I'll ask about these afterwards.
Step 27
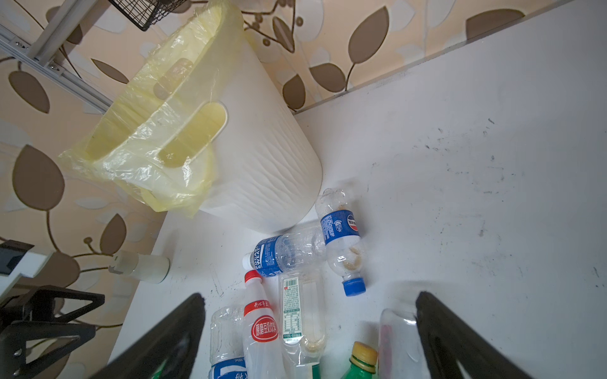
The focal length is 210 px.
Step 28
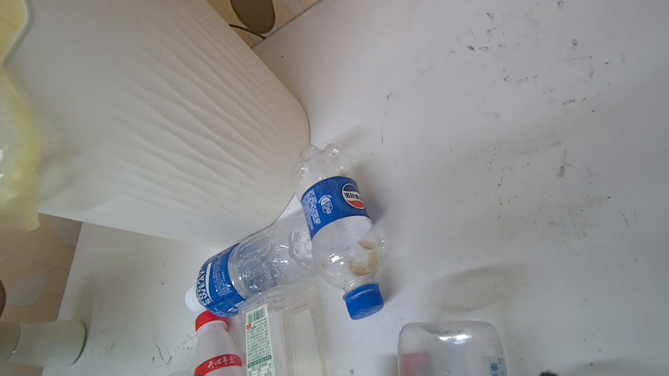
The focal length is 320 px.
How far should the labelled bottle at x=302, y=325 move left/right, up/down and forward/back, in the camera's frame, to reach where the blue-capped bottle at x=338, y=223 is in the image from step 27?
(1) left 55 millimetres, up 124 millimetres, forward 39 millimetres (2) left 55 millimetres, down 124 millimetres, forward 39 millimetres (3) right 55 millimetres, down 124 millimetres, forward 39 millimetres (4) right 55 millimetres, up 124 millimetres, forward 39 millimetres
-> (4)
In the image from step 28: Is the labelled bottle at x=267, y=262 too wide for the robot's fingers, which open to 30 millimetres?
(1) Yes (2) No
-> (1)
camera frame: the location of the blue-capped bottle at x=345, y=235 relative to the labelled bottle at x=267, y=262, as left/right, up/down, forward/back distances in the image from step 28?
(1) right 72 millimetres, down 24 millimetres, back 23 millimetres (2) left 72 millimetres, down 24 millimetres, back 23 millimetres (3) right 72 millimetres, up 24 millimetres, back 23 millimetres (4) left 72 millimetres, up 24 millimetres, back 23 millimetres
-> (3)
